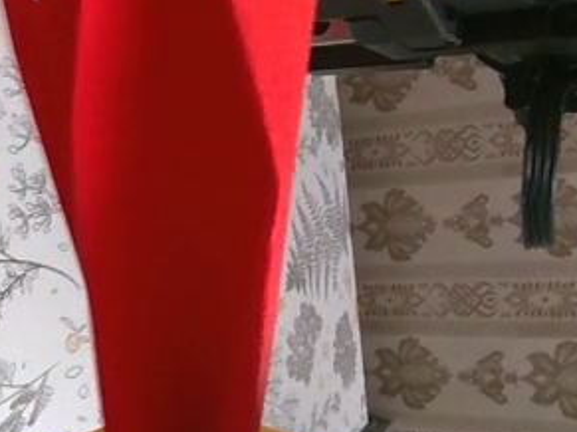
* **the point at (437, 377) vs the point at (100, 48) closest:** the point at (100, 48)
* **3D distance between the point at (562, 282) and the point at (365, 337):** 7.2 inches
* **farthest of the point at (355, 54) and the point at (68, 244):** the point at (68, 244)
* **depth at the point at (365, 337):** 30.3 inches
* **the point at (506, 222) z-depth:** 28.0 inches
* **the point at (562, 282) depth value:** 27.5 inches
* **measured distance the point at (437, 377) to the point at (355, 54):** 24.3 inches
